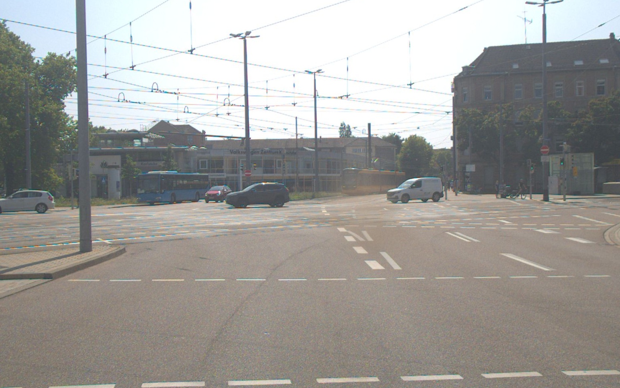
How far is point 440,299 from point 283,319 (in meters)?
2.57

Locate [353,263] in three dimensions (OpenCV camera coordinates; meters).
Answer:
(0.91, 1.37, 13.47)

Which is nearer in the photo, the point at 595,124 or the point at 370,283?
the point at 370,283

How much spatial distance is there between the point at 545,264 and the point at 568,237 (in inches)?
272

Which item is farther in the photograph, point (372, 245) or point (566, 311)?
point (372, 245)

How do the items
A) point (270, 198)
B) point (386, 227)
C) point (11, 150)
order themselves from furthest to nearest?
point (11, 150)
point (270, 198)
point (386, 227)

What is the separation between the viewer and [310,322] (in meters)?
7.45

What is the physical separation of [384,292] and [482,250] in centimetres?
715

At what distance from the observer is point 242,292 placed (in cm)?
950

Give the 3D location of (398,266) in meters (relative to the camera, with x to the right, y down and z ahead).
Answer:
(1.76, 1.37, 12.91)

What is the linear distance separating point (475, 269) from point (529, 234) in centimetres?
901

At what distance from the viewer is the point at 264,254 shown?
15043 mm

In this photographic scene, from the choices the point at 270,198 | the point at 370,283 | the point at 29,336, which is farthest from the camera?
the point at 270,198

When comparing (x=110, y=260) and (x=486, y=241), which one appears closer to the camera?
(x=110, y=260)

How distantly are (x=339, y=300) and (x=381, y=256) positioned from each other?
5914 millimetres

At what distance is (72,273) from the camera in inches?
441

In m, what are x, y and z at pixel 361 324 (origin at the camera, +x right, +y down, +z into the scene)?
(0.58, 1.40, 7.37)

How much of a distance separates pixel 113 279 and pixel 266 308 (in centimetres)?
366

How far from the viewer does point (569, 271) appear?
40.4 ft

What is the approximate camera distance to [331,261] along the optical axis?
13796mm

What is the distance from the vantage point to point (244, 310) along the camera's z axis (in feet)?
26.7

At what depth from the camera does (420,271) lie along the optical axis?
12.4 metres

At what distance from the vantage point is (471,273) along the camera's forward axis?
12.1 m
